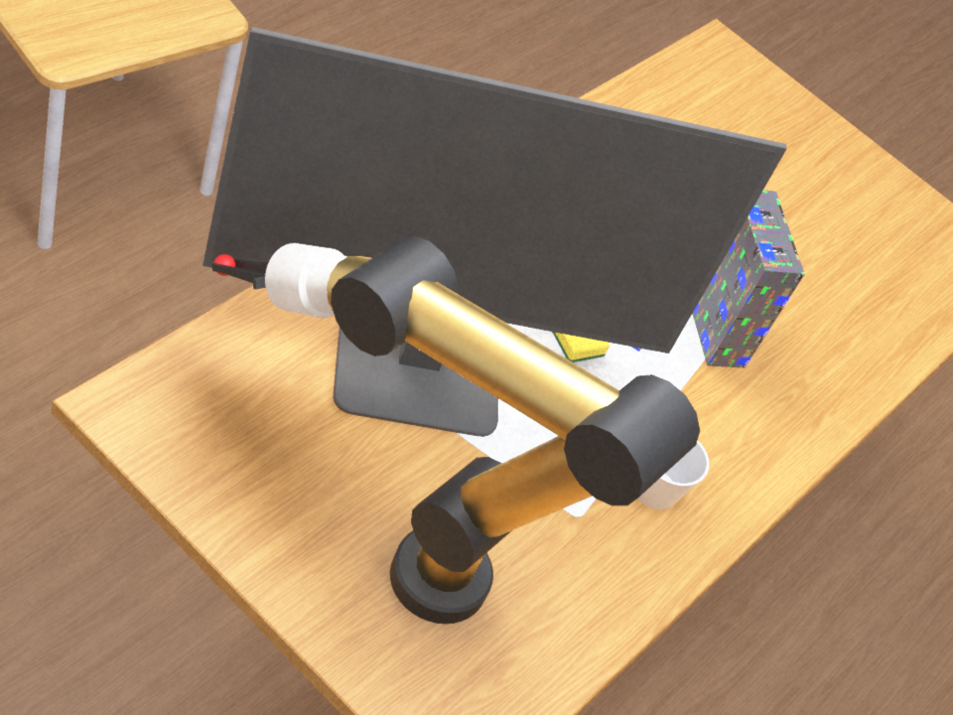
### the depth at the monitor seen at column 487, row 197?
1.84 m

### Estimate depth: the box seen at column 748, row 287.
2.14 m

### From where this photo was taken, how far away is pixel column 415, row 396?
2.06 m

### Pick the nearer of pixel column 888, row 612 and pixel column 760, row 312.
pixel column 760, row 312

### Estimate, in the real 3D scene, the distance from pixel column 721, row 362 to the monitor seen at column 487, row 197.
0.57 m

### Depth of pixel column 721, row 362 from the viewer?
2.25 m

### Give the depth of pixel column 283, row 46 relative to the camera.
1.67 m

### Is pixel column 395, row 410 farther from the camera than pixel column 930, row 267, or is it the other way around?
pixel column 930, row 267

